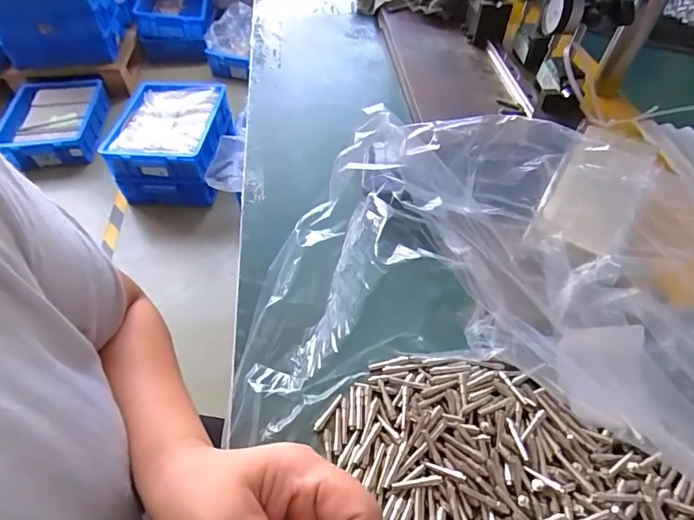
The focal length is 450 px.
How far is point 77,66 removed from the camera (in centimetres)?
187.4

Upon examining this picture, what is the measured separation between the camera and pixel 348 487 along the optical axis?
0.203 meters

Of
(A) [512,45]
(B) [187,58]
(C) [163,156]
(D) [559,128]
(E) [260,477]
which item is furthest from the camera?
(B) [187,58]

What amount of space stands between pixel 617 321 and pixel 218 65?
2.170m

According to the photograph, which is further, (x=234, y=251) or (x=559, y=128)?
(x=234, y=251)

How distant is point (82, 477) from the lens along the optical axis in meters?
0.212

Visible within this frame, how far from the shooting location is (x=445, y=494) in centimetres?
26.3

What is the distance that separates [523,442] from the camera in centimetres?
27.0

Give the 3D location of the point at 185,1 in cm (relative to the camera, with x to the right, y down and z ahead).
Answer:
(-86.4, -138.8, 239.6)

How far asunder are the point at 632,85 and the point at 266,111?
475mm

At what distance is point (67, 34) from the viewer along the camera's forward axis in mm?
1859

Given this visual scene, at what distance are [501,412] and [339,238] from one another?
0.563 feet

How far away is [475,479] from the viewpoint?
0.261 m

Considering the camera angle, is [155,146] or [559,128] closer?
[559,128]

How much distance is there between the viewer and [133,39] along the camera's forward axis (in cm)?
209.9

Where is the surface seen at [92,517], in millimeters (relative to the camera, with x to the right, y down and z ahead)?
(-122, 124, 215)

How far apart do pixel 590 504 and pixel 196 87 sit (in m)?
1.722

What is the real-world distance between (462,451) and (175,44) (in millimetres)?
2400

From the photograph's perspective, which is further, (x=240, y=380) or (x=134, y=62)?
(x=134, y=62)

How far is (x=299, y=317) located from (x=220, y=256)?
1211 mm

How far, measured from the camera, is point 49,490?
0.194 m

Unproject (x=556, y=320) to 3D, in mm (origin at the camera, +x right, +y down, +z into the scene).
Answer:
(143, 41, 303)

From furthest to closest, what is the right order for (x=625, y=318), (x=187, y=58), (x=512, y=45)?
(x=187, y=58) > (x=512, y=45) > (x=625, y=318)
